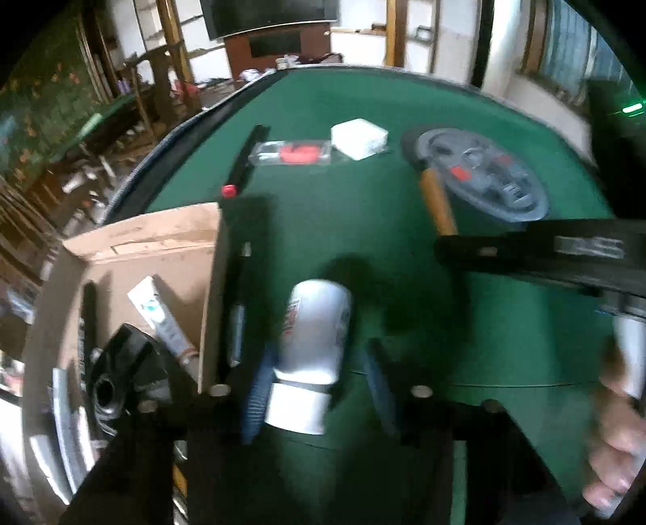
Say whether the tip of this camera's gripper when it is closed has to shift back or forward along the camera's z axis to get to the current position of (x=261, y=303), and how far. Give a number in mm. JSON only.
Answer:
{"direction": "forward", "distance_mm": 34}

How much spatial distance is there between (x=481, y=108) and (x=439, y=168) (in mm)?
381

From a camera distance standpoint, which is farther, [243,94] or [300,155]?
[243,94]

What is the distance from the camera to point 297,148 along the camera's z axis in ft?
0.791

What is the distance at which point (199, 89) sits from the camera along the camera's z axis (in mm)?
1848

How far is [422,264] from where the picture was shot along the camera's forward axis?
175 mm

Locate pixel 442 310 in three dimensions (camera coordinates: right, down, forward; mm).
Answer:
(85, 22, 155)

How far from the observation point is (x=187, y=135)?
311mm

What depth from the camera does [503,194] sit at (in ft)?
0.705

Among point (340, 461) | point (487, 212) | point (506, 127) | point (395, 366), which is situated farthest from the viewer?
point (506, 127)

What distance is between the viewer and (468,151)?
0.259 metres

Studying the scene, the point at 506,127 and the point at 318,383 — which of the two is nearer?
the point at 318,383

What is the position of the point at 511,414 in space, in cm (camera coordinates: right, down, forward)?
(13.1, 9.3, 11.1)

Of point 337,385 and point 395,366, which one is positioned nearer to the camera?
point 395,366

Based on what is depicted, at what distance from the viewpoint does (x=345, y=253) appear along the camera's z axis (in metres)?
0.183

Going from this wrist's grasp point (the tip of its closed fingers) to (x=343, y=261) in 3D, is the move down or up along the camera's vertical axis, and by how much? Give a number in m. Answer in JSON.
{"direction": "up", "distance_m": 0.047}

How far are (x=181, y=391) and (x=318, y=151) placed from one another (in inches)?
9.68

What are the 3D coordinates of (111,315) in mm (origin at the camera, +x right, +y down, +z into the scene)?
(-171, 30, 149)

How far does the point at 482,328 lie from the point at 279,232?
172 millimetres

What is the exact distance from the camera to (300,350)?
0.113 metres

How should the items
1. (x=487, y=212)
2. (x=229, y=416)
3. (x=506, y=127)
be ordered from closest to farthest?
(x=229, y=416), (x=487, y=212), (x=506, y=127)

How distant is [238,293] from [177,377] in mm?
70

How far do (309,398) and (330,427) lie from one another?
0.035m

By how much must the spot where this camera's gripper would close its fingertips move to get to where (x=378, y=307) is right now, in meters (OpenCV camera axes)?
(0.039, -0.016, 0.029)

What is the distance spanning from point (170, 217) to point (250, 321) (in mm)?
102

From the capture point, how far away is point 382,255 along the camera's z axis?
180 millimetres

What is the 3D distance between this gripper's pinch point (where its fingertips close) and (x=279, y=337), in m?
0.033
